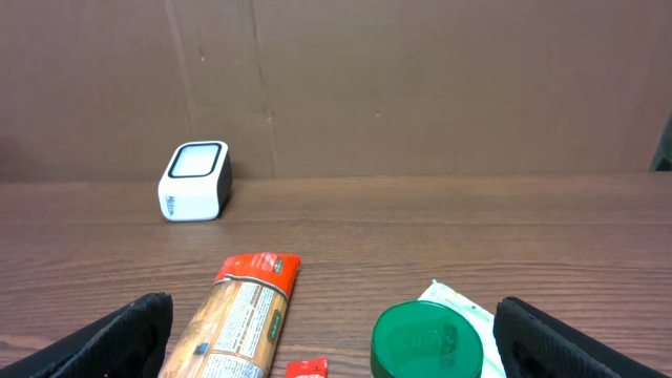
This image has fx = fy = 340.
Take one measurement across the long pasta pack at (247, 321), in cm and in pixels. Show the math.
Real size ≈ 7.5 cm
Edges: (200, 308), (280, 331)
Size in pixels = √((280 - 200)² + (331 - 308)²) = 83 px
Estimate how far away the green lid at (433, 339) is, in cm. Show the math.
Real size ≈ 6.2 cm
Edges: (372, 339), (479, 339)
Size in pixels = 479 - 372 = 107 px
Distance from the camera = focal length · real size / size in pixels = 340 · 6.2 / 107 = 19.7 cm
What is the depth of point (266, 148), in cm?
63.7
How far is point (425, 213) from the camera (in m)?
0.50
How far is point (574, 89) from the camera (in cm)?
54.5
